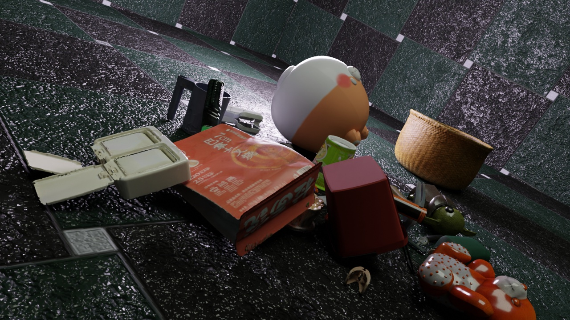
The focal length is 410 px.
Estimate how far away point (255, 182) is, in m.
0.563
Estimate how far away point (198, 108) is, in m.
0.858
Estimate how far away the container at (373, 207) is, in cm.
67.3
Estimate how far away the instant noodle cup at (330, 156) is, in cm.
91.5
